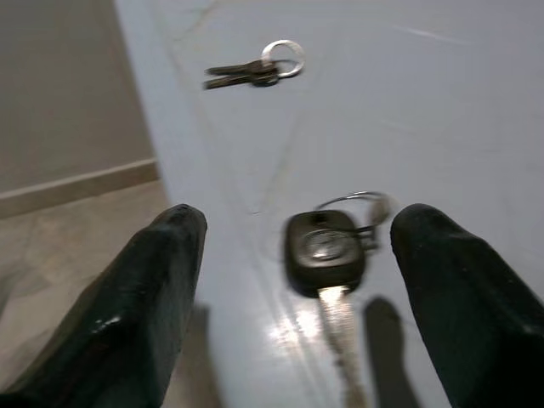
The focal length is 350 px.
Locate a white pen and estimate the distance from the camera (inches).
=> There isn't a white pen in this view.
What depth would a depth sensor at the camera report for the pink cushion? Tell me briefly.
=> I don't see the pink cushion anywhere in the frame.
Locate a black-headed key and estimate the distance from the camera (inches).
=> <326, 249>, 5.3 in
